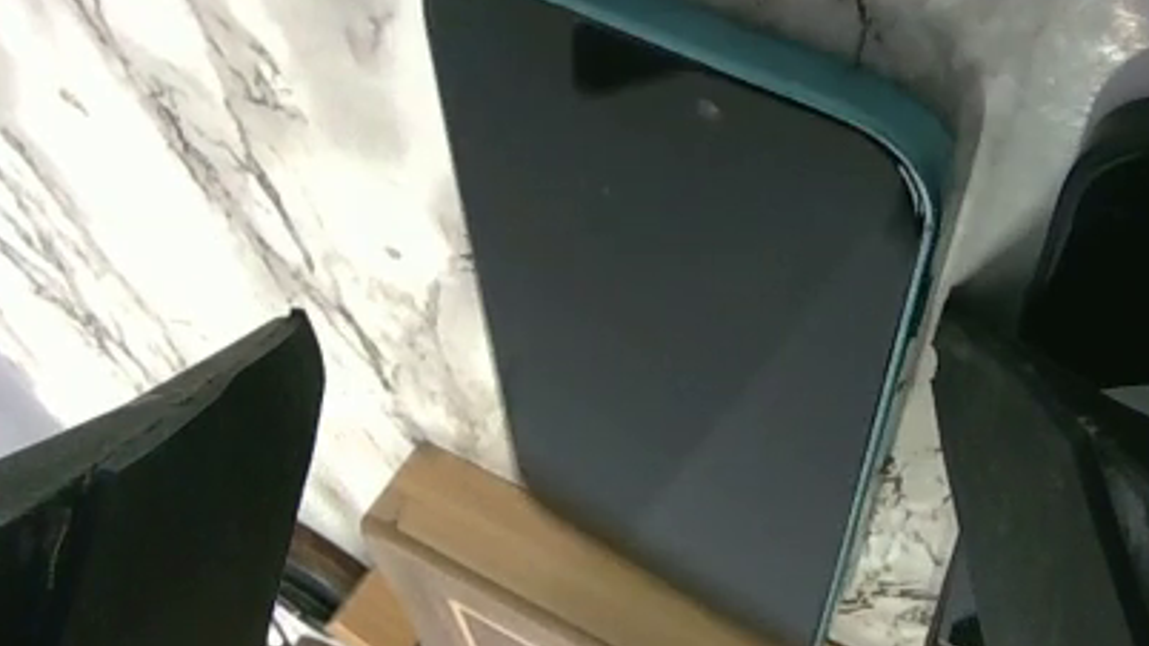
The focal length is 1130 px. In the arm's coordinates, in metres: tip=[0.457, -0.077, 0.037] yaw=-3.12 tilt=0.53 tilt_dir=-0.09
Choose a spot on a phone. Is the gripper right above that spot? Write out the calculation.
Phone: pixel (701, 201)
Going straight down, the gripper lands at: (674, 278)
Gap right in the picture ~ 0.003 m
Gap up in the picture ~ 0.018 m
Picture right, in the arm's axes = (cos(yaw), sin(yaw)) = (cos(-3.12), sin(-3.12)) = (-1.000, -0.022)
Picture up, in the arm's axes = (-sin(yaw), cos(yaw)) = (0.022, -1.000)
Move = gap right * picture right + gap up * picture up = 0.003 * (-1.000, -0.022) + 0.018 * (0.022, -1.000) = (-0.003, -0.018) m
Target = tip + move = (0.457, -0.077) + (-0.003, -0.018) = (0.454, -0.095) m
Distance to move = sqrt((-0.003)**2 + (-0.018)**2) = 0.018 m
Lined up (within 0.02 m)? 0.018 < 0.02, so yes
